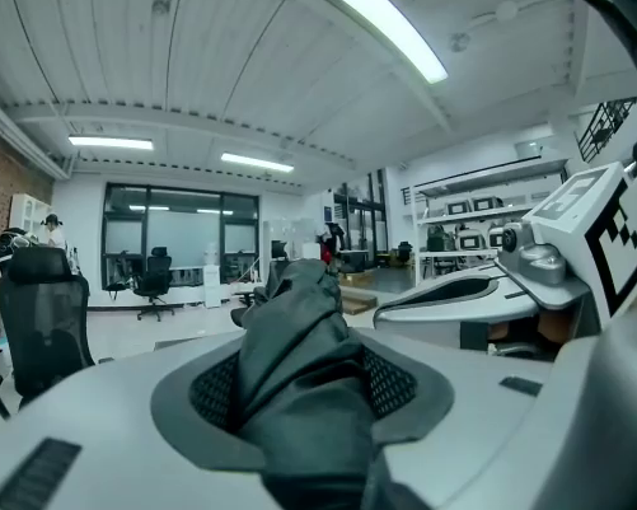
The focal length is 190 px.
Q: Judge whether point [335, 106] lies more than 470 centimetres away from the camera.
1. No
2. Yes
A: 1
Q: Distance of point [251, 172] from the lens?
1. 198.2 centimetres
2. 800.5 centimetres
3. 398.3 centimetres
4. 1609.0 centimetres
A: 3
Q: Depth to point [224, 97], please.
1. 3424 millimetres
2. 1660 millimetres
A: 2
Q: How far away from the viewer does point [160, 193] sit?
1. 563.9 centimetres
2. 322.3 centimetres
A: 2
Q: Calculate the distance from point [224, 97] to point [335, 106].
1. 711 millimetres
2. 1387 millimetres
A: 2
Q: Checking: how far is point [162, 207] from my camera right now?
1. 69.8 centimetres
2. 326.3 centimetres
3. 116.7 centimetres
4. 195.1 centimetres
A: 2
